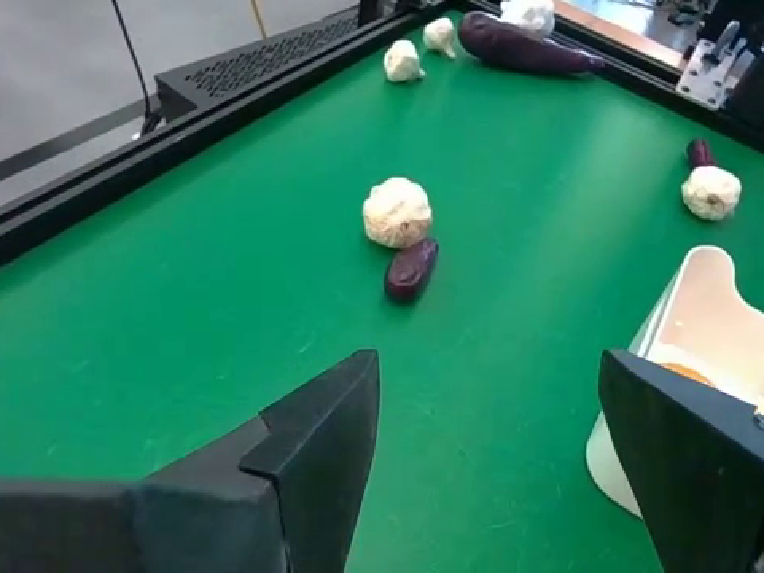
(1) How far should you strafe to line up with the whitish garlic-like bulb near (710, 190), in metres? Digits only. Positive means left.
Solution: -0.212
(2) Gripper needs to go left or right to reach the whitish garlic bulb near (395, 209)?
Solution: left
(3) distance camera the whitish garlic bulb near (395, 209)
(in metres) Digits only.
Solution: 0.328
